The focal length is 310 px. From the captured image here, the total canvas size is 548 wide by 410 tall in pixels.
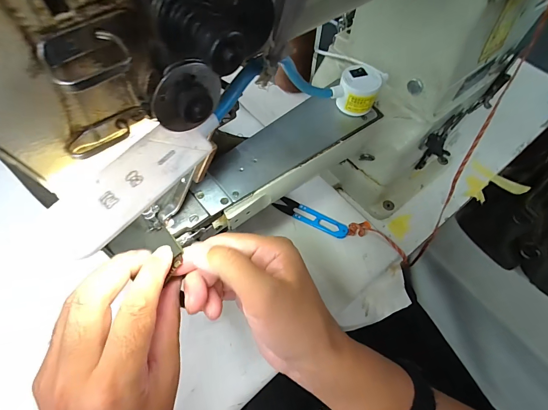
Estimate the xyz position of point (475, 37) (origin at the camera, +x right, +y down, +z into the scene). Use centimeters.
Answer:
(16.2, -13.5, 25.1)

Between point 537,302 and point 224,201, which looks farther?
point 537,302

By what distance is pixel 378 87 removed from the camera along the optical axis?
276 mm

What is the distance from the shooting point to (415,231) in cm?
41.5

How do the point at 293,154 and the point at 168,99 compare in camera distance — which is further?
the point at 293,154

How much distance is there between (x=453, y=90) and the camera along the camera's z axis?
0.289m

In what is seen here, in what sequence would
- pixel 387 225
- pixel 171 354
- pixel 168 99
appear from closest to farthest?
pixel 168 99 < pixel 171 354 < pixel 387 225

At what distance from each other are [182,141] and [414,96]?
247 millimetres

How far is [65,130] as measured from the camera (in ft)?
0.369

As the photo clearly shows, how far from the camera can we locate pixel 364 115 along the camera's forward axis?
0.302m

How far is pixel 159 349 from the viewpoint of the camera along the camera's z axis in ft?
0.683

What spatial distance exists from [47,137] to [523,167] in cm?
61.4

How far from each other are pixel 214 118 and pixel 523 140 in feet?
1.780

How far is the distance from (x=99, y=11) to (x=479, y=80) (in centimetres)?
35.6

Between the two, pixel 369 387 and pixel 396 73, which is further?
pixel 396 73

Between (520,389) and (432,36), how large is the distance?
2.319 ft

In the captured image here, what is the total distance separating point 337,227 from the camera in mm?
386

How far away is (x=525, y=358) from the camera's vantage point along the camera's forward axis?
1.834ft

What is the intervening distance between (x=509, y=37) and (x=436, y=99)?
0.295 feet

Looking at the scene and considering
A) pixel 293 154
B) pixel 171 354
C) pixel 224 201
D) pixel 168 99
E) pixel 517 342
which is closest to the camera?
pixel 168 99

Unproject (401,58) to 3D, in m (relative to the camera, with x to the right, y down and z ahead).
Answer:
(0.117, -0.134, 0.286)

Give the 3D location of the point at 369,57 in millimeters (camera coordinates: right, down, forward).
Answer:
(96, -148, 313)

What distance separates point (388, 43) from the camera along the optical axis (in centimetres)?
28.8
